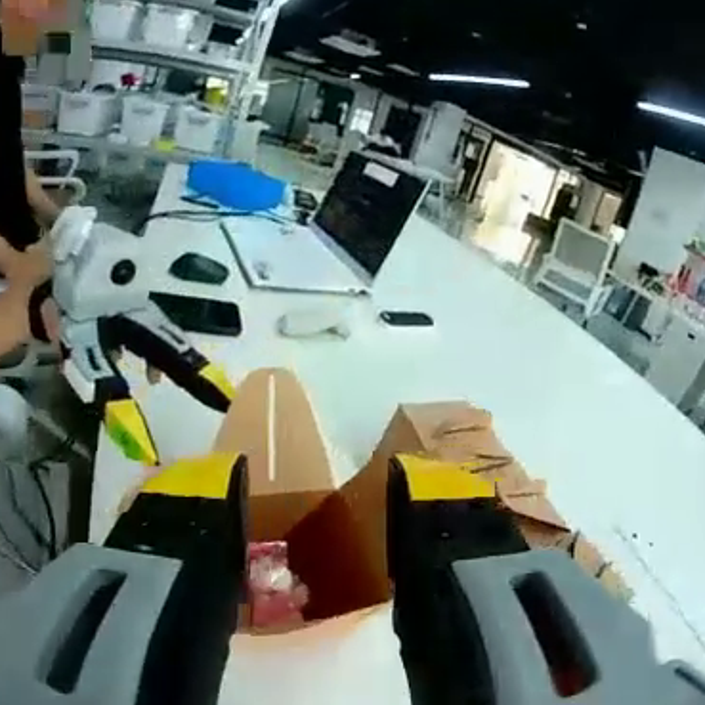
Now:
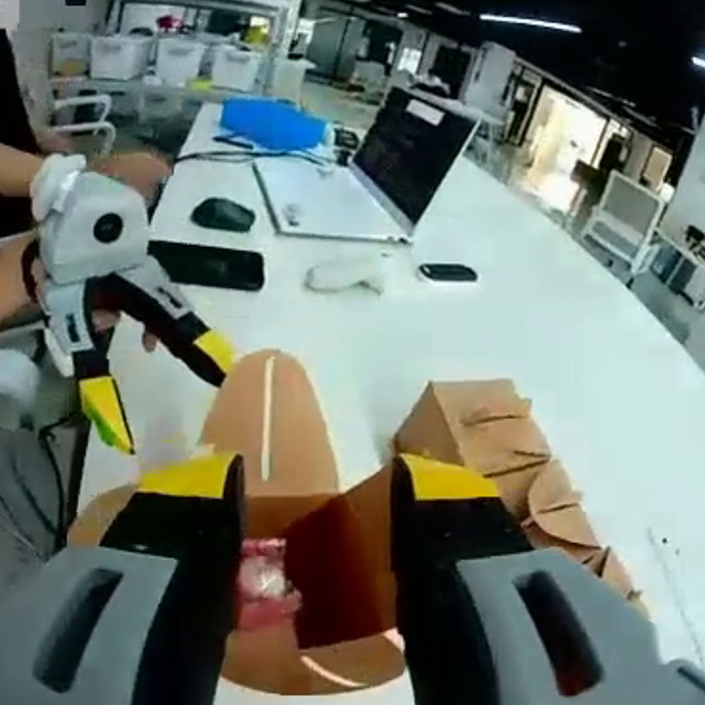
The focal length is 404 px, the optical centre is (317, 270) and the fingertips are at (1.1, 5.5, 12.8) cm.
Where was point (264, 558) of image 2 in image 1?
[270, 557]
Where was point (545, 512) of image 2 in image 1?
[512, 497]
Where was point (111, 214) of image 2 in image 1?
[126, 261]
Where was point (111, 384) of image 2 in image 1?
[134, 406]
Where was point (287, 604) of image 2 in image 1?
[295, 598]
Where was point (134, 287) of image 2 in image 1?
[139, 326]
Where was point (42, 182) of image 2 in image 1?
[67, 228]
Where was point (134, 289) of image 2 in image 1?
[139, 328]
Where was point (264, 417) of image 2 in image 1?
[269, 425]
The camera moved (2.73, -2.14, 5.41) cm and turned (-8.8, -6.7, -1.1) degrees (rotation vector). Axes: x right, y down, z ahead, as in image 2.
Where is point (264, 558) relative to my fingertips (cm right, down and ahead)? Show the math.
Match in image 1: (270, 557)
Lens distortion: large, but it mostly cancels out here
Without the rotation = (270, 557) rotated by (8.8, 6.7, 1.1) degrees = (315, 470)
Disparity in y = 470 - 558 = -88 px
Pixels from centre = 470 - 270 = 200 px
Depth = (focal length * move down - pixels from centre * move ahead) / disparity = (404 * (-2.14) - 200 * 5.41) / (-88) = (-864.56 - 1082) / (-88) = -1946.56 / (-88) = 22.1 cm
Right of the camera: about -3.6 cm
Down from the camera: about 19.6 cm
From the fingertips = (right, down, depth) - fingertips = (-3.6, 19.6, 22.1) - (1.1, 5.5, 12.8) = (-4.7, 14.1, 9.3) cm
Would the fingertips close on that exact spot? no
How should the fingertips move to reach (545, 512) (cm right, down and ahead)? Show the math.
Match in image 1: (512, 497)
Lens distortion: too large to triangulate
Depth: about 19.6 cm
Right of the camera: about 14.8 cm
Down from the camera: about 15.8 cm
From the fingertips = (right, down, depth) - fingertips = (14.8, 15.8, 19.6) - (1.1, 5.5, 12.8) = (13.7, 10.3, 6.8) cm
Would the fingertips close on that exact spot? no
